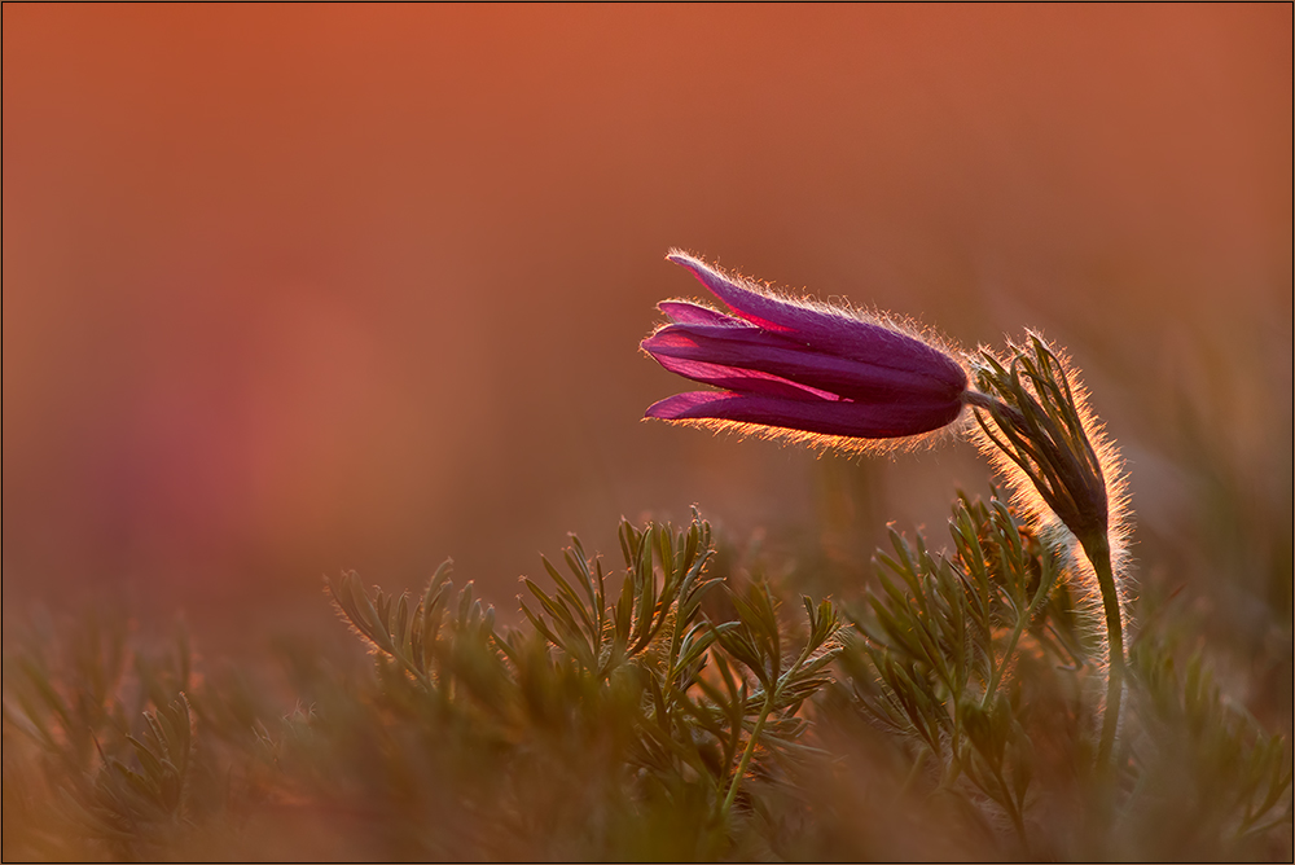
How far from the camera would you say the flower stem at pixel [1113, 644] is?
0.182 m
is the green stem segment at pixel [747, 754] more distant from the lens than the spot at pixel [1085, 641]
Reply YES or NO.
NO
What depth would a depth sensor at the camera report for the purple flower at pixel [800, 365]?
0.199 m
